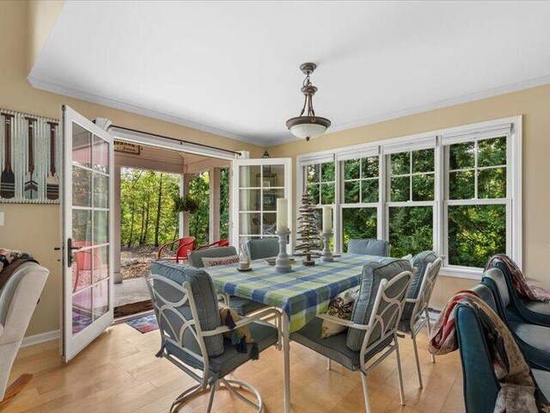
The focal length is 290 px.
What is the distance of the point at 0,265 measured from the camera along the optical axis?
188 cm

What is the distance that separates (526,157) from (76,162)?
4256 mm

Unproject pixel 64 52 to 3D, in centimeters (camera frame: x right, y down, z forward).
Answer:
(-168, -123, 233)

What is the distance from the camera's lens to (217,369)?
4.84 ft

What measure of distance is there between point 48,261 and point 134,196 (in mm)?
5793

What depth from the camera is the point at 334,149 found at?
14.1 feet

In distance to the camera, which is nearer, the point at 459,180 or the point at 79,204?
the point at 79,204

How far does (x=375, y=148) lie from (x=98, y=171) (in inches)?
130

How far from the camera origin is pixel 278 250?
3.39m

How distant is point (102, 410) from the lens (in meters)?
1.84

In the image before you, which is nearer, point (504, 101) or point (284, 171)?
point (504, 101)

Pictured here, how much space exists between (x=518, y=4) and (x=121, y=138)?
365 centimetres

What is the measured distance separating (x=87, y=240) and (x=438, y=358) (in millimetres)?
3371

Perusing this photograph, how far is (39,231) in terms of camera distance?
278 cm

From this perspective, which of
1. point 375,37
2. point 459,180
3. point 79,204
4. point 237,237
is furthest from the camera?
point 237,237

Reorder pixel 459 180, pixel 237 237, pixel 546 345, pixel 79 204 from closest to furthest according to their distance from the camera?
pixel 546 345, pixel 79 204, pixel 459 180, pixel 237 237

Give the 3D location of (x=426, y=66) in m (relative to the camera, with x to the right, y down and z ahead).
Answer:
(1.33, -1.23, 2.56)

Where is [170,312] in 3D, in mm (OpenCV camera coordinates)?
(-575, 584, 1603)

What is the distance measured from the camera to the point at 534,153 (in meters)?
2.81

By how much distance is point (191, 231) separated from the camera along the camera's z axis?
820 centimetres

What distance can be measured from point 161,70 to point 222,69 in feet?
1.79

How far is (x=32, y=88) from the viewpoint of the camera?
9.01ft

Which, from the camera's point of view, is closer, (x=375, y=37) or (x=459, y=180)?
(x=375, y=37)
